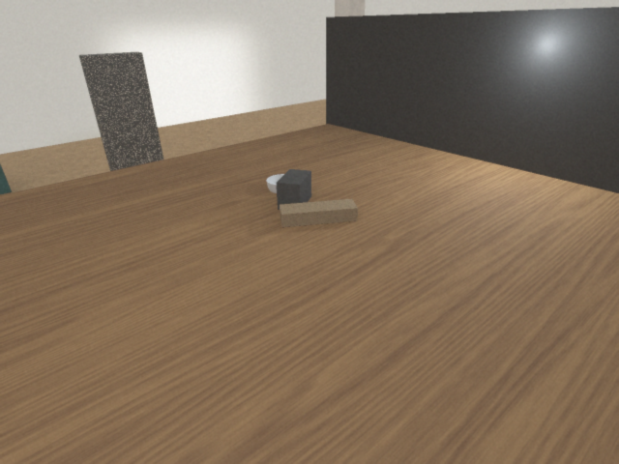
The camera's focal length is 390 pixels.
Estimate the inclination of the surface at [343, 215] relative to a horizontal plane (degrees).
90 deg
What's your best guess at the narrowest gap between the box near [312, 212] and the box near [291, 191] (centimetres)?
1.5 cm
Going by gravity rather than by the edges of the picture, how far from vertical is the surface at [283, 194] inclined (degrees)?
0 deg
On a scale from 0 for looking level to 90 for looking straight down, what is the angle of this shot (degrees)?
28 deg
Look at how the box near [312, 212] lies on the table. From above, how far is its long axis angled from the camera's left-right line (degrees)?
9 deg
